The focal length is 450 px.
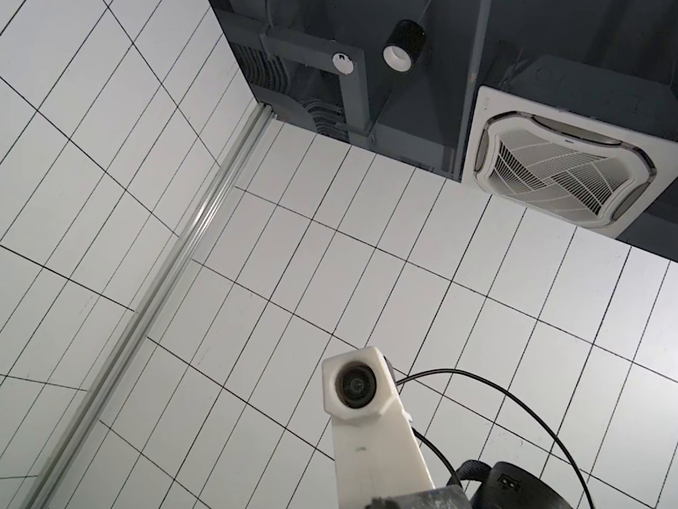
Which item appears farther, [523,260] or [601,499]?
[523,260]

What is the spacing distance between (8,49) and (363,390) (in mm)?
549

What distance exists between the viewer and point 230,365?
781mm

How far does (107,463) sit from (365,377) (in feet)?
2.453

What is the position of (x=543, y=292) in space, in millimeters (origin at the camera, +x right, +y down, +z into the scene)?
(322, 59, 758)

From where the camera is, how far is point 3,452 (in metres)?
0.653

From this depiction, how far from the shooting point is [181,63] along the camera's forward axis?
0.726 metres

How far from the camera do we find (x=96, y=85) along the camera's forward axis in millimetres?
601

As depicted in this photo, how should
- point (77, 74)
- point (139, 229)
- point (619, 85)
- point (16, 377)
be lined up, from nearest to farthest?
point (77, 74) → point (16, 377) → point (139, 229) → point (619, 85)

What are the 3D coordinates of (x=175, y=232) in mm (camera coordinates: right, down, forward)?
(-323, -39, 856)

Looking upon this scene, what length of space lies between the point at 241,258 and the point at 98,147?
12.35 inches

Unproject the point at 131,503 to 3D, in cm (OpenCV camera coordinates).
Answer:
(-35.6, 40.1, 71.7)

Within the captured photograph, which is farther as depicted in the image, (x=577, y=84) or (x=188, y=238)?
(x=577, y=84)

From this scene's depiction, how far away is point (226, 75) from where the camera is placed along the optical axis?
837 mm

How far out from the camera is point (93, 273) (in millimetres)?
703

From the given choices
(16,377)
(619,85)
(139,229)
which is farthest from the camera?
(619,85)

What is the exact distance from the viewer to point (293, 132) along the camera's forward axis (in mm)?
935

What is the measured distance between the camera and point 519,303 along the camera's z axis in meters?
0.757

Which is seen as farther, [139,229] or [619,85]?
[619,85]

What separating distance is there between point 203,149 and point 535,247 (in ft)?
2.007

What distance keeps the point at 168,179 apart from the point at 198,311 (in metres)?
0.235

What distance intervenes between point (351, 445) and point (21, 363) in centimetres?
65.9

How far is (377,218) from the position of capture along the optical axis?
0.842 meters
